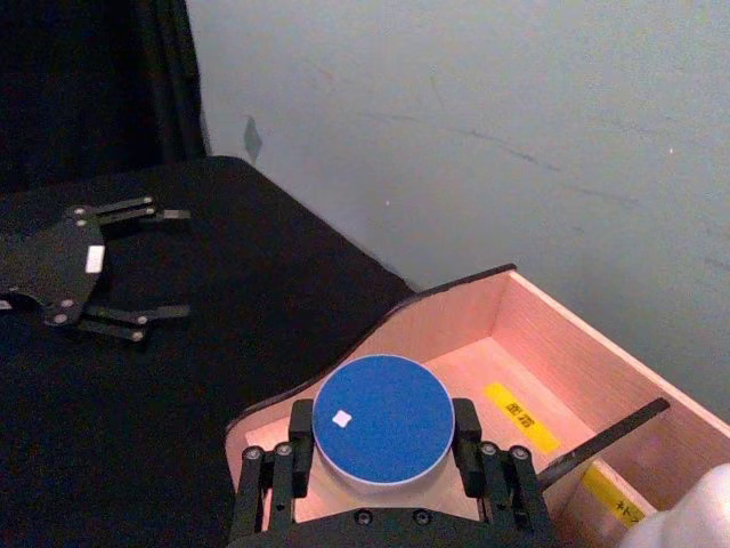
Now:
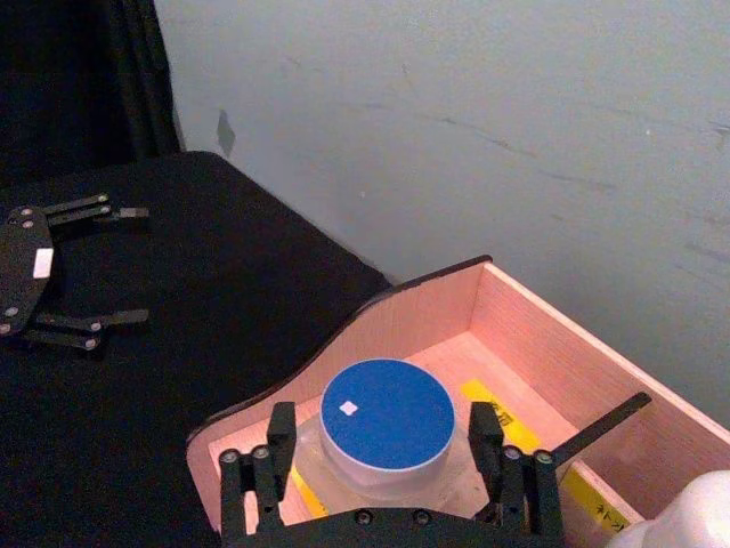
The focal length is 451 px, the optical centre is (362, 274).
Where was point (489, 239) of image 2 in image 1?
[513, 248]
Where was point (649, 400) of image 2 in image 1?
[668, 405]
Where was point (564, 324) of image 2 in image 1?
[585, 332]
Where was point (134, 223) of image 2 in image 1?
[175, 224]
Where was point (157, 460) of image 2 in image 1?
[193, 452]
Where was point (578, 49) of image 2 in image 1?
[603, 69]
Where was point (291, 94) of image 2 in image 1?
[319, 103]
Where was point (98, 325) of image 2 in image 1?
[144, 319]
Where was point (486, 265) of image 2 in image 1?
[510, 273]
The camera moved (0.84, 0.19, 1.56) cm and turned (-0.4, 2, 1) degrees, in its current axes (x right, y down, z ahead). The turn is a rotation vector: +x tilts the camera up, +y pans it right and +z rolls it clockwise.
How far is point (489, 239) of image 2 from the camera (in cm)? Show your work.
Same point in image 1: (513, 248)
Lens distortion: small
Corrected for the turn = (513, 248) rotated by (0.4, -2, -1) degrees = (495, 243)
Parallax in x = 495 − 489 = 6 px, too small to triangulate
Depth by eye ≈ 35.4 cm
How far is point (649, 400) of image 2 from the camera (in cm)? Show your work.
Same point in image 1: (668, 405)
Lens distortion: small
Corrected for the turn = (668, 405) rotated by (0.4, -2, -1) degrees = (647, 394)
Parallax in y = 394 − 400 = -6 px, too small to triangulate
Depth by eye ≈ 19.3 cm
